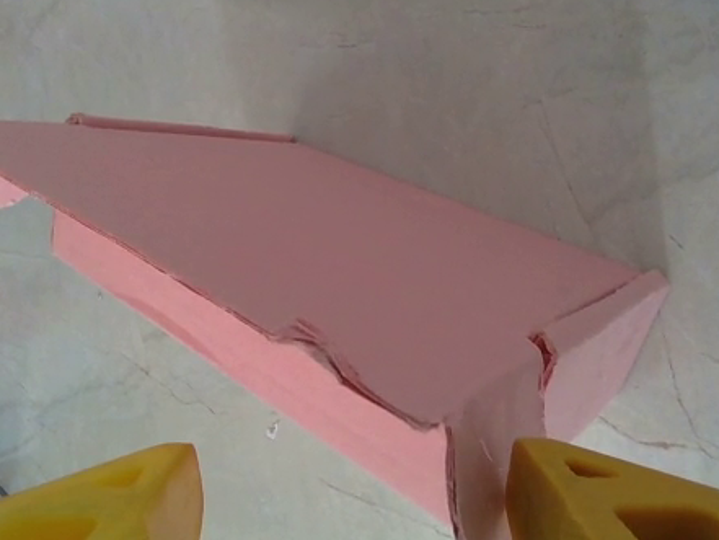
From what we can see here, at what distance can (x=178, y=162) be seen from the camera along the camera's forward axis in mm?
170

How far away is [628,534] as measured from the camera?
6.6cm

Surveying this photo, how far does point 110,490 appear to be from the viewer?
77 millimetres

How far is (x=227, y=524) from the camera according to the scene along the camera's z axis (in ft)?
1.023

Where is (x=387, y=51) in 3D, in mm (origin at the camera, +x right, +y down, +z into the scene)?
(10, -81, 235)

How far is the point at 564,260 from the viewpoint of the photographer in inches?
7.20

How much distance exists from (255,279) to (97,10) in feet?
0.953

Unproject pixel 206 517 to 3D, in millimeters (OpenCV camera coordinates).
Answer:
(-76, 123, 321)

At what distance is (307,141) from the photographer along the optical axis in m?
0.260

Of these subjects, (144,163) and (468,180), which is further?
(468,180)

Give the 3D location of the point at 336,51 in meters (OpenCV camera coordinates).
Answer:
(-0.009, -0.086, 0.247)

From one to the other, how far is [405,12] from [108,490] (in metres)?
0.199

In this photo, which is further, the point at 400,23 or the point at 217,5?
the point at 217,5

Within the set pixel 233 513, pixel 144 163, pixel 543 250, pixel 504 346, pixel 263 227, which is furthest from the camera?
pixel 233 513

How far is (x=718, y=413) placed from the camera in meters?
0.187

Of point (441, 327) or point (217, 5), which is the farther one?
point (217, 5)

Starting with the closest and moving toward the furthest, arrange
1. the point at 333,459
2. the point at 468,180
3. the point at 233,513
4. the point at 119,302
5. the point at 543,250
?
the point at 543,250 < the point at 468,180 < the point at 333,459 < the point at 233,513 < the point at 119,302

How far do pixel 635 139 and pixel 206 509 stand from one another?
258 millimetres

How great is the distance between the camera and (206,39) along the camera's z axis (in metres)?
0.287

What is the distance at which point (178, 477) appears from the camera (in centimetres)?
8.5

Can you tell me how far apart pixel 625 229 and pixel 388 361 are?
0.425 ft

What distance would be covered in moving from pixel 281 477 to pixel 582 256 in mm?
169

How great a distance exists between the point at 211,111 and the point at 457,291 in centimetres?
19.9
